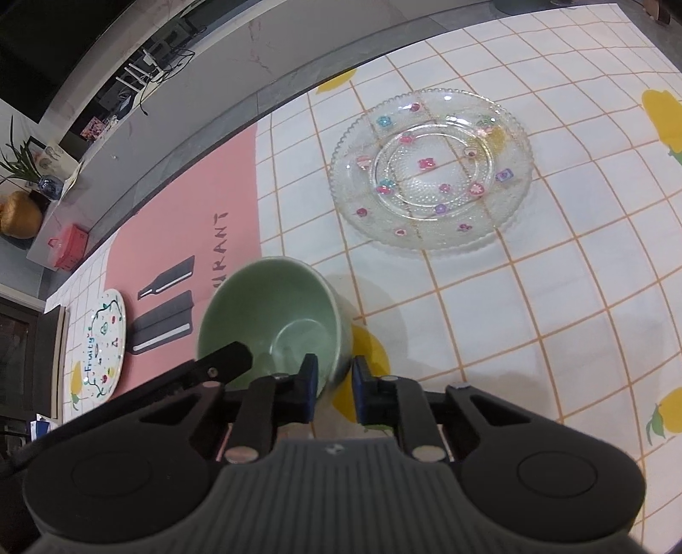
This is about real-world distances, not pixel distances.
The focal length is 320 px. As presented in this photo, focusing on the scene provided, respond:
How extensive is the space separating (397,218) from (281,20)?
114.8cm

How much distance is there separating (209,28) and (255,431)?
156.5 cm

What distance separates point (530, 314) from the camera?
15.5cm

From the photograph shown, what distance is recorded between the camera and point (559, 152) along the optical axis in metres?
0.171

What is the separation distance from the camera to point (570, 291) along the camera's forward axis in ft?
0.484

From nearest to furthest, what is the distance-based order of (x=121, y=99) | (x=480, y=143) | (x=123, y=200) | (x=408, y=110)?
1. (x=480, y=143)
2. (x=408, y=110)
3. (x=121, y=99)
4. (x=123, y=200)

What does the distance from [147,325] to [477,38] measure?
1.508ft

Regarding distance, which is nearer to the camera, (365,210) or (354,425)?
(354,425)

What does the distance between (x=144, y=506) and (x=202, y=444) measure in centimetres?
2.7

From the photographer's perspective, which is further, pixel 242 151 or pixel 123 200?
pixel 123 200

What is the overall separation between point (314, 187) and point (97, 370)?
13.63 inches

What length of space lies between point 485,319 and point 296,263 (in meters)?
0.108

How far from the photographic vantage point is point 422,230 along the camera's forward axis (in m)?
0.198

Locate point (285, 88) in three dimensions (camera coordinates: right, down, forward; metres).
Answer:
(-0.194, -0.758, 1.041)

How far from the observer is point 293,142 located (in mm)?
282

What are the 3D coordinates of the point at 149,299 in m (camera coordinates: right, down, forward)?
(-0.200, 0.014, 0.303)

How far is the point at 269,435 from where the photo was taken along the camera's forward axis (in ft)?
0.209

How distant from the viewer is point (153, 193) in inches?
46.95

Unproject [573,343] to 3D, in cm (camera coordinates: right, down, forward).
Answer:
(13.2, 3.1, 13.9)

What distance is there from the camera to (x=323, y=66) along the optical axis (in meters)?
1.000

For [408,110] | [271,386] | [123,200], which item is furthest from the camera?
[123,200]

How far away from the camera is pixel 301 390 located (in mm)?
95

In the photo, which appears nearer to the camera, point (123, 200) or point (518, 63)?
point (518, 63)
